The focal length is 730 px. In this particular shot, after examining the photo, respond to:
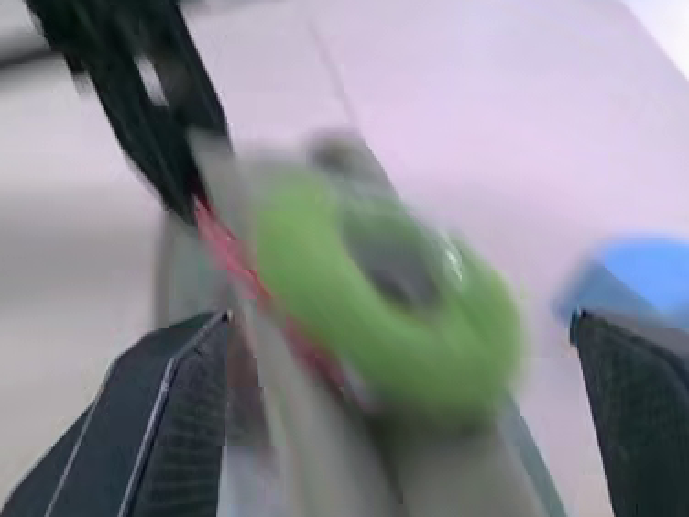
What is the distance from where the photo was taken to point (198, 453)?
0.261 feet

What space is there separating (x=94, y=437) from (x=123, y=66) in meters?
0.188

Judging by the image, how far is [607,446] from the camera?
0.092m

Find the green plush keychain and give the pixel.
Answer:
(391, 301)

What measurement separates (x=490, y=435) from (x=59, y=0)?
18.3cm

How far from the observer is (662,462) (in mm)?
75

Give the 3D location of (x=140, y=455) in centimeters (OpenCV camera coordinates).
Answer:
(-1.9, 1.8, 6.5)

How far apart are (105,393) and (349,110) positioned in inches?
18.39

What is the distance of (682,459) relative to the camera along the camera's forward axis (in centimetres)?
7.1

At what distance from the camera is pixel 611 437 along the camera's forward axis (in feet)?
0.296

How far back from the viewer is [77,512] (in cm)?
5.9

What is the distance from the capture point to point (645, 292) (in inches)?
15.99

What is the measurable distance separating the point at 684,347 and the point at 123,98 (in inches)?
7.75

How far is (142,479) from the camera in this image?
0.208 feet

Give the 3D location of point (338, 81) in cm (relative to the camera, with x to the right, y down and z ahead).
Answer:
(-0.5, -13.1, 54.7)
